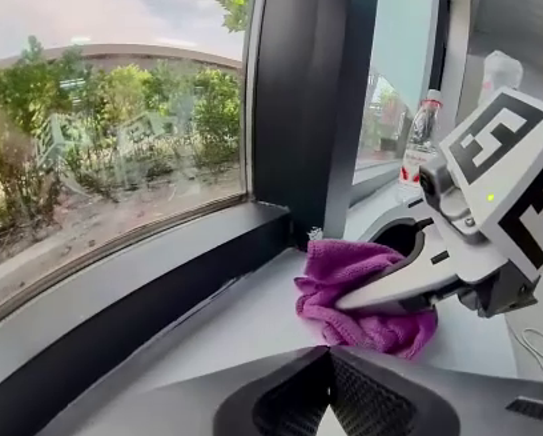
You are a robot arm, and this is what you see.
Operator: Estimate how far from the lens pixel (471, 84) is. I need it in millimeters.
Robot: 1359 millimeters from the camera.
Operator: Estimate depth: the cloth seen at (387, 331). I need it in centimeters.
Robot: It's about 11.9 centimeters away.
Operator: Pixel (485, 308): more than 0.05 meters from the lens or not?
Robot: Yes
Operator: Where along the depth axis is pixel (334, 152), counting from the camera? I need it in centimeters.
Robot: Around 20.1 centimeters.
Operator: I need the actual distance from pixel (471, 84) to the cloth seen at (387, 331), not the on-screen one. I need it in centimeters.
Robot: ~288.8 centimeters
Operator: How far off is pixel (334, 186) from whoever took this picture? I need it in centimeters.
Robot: It's 22.3 centimeters away.
